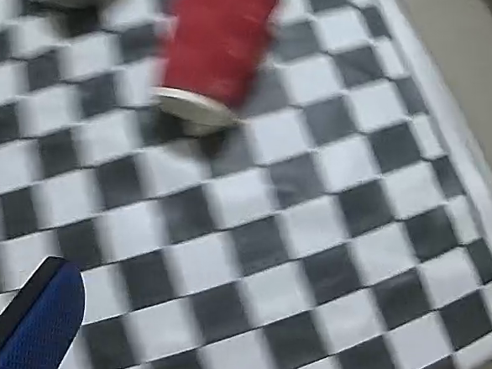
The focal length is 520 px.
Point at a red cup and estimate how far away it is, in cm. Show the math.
Position in the image: (219, 36)
Opposite edges: (168, 37), (265, 58)
Apparent size = √((265 − 168)² + (58 − 37)²) = 99 px
True size ≈ 7.5 cm
Depth = focal length × true size / apparent size = 520 × 7.5 / 99 = 39.4 cm
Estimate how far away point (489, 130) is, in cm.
130.0
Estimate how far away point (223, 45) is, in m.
0.37
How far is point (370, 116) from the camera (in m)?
0.44
